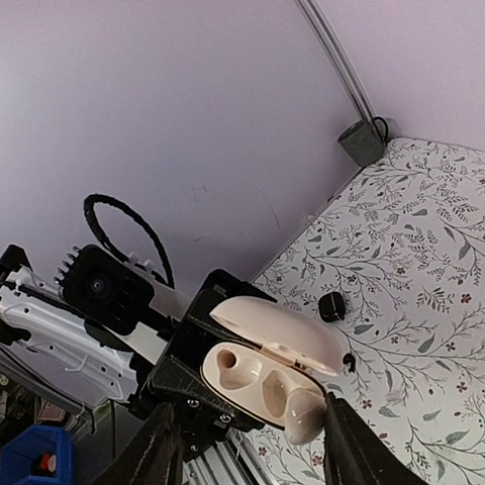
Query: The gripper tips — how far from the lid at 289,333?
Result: 29 mm
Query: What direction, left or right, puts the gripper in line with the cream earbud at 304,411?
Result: right
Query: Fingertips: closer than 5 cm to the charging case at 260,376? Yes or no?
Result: yes
